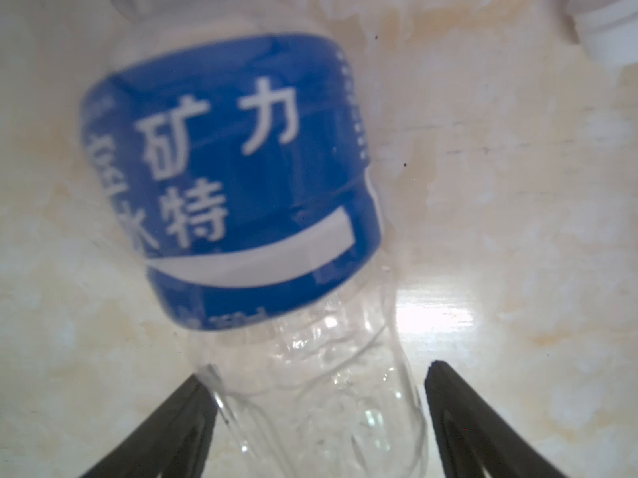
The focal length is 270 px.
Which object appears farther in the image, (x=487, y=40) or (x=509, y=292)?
(x=509, y=292)

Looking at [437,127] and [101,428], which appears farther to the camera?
[101,428]

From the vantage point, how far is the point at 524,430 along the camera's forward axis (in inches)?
5.69

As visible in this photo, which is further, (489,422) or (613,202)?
(613,202)

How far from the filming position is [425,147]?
3.96 inches

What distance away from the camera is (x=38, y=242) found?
122 millimetres

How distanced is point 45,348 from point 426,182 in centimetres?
20.2

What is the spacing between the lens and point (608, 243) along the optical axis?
0.110m

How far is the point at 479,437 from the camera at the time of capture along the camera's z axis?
0.220 ft

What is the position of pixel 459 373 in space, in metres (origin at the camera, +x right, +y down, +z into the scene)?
(0.070, 0.062, 0.134)

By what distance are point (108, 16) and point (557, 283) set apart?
20.2 cm

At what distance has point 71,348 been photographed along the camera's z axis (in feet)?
0.462

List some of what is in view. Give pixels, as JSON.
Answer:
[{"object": "blue-labelled bottle", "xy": [223, 177]}]

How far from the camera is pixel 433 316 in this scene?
125 millimetres

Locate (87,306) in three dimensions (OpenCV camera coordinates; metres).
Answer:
(-0.113, 0.030, 0.132)

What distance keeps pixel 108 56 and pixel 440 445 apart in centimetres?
17.0

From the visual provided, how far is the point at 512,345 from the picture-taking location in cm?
12.8

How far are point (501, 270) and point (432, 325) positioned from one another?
3.7 centimetres
